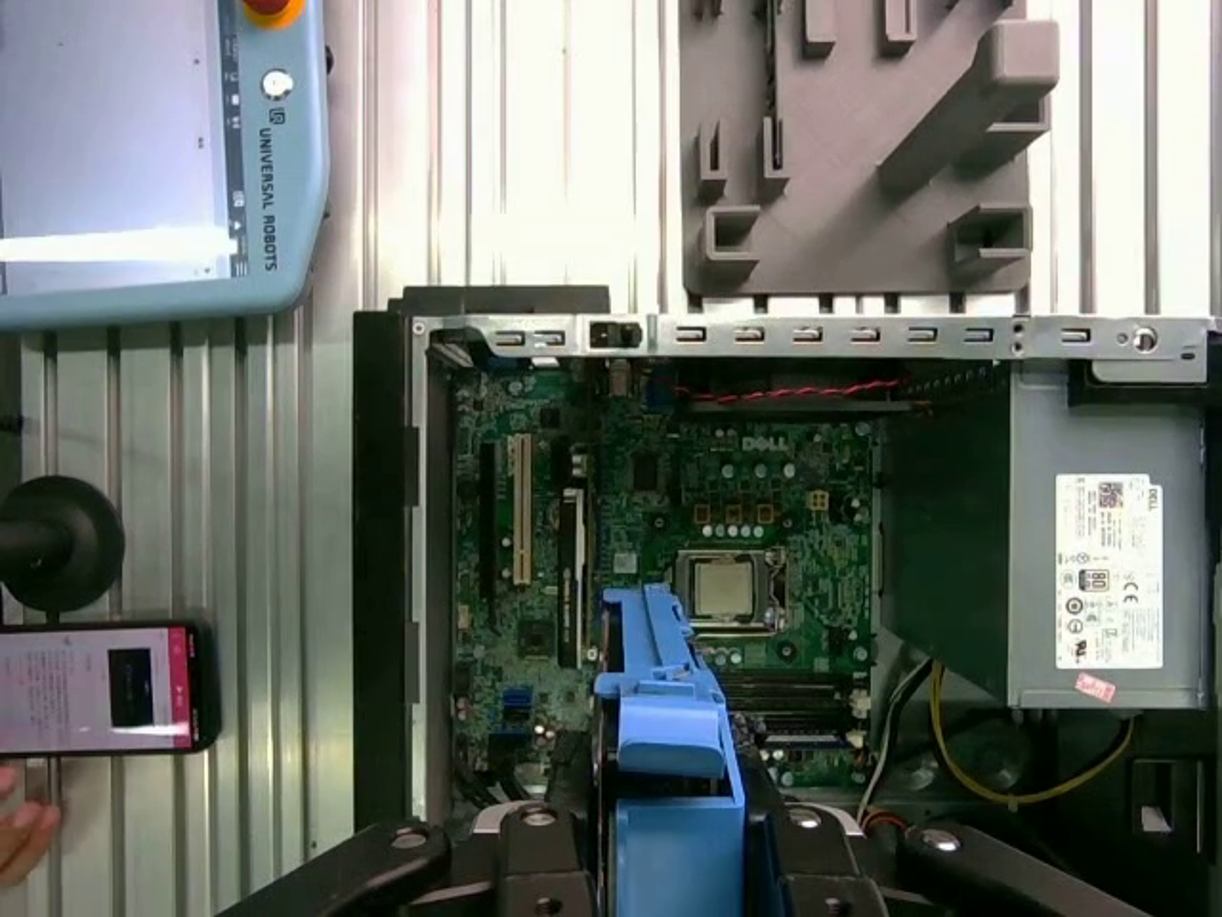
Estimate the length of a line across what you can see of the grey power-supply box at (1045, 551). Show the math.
Real size ≈ 13.5 cm
Endpoints: (1045, 369), (1045, 707)
Apparent size = 707 - 369 = 338 px
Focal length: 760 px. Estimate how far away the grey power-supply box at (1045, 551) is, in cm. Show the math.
Distance from the camera = focal length * real size / apparent size = 760 * 13.5 / 338 = 30.4 cm
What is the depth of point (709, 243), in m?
0.414
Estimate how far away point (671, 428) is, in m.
0.439
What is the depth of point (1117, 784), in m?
0.367
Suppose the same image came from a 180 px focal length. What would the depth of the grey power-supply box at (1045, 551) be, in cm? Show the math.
Distance from the camera = focal length * real size / apparent size = 180 * 13.5 / 338 = 7.2 cm
